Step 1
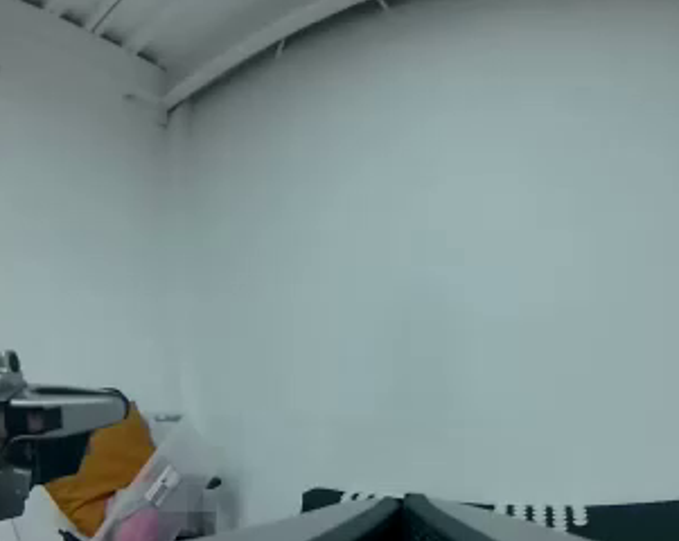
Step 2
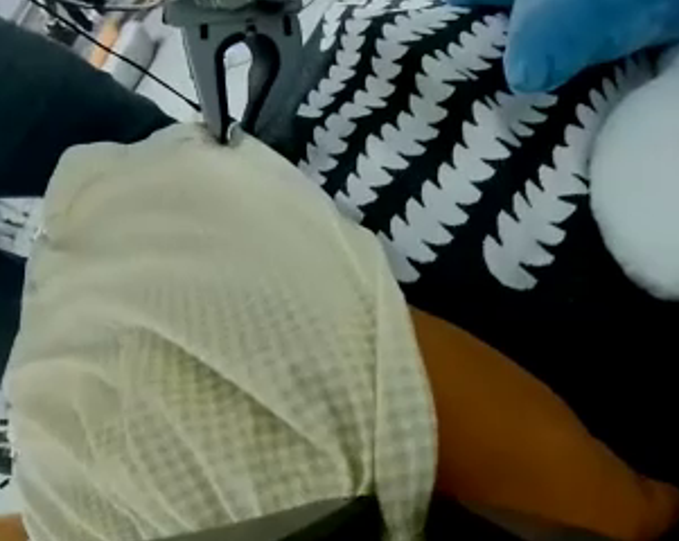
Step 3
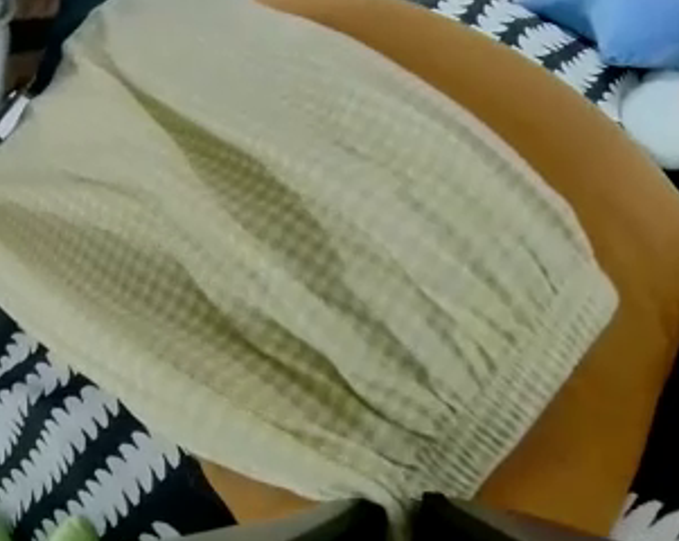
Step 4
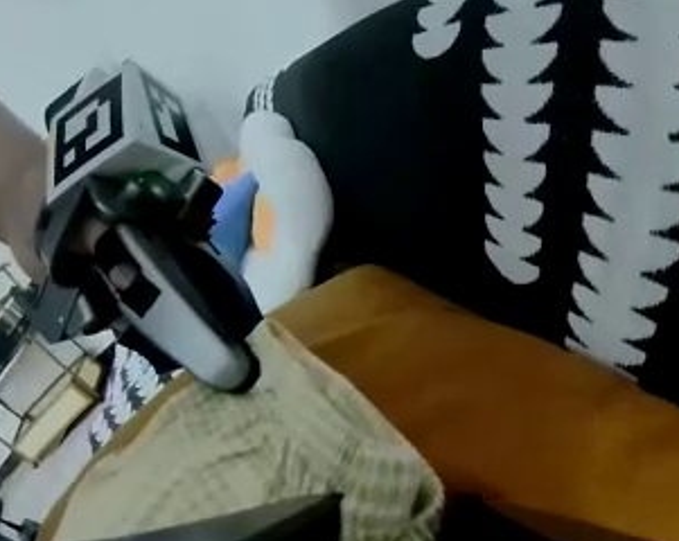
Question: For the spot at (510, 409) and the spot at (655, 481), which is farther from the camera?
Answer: spot at (510, 409)

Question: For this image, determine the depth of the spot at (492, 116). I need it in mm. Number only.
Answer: 160

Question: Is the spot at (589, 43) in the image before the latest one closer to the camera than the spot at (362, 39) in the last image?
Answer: No.

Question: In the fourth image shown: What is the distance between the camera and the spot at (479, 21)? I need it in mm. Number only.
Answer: 153

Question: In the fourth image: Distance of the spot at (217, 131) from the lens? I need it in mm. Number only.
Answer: 1518

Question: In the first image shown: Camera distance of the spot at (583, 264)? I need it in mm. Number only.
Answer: 920

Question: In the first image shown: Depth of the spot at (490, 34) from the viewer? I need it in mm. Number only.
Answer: 1213

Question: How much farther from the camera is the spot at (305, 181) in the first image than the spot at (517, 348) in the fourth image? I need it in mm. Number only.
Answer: 1407

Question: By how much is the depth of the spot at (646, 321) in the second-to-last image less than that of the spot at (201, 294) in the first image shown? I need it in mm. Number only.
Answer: 1695

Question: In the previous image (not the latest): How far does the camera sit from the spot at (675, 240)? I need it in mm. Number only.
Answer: 140

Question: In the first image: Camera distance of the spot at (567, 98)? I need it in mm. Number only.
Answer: 1022

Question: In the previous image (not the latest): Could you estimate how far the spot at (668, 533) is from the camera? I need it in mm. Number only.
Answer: 83

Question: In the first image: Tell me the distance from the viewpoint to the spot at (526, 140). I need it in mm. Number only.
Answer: 1081

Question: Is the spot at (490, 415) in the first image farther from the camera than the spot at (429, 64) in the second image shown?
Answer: Yes.

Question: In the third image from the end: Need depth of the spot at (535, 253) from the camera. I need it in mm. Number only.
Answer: 190

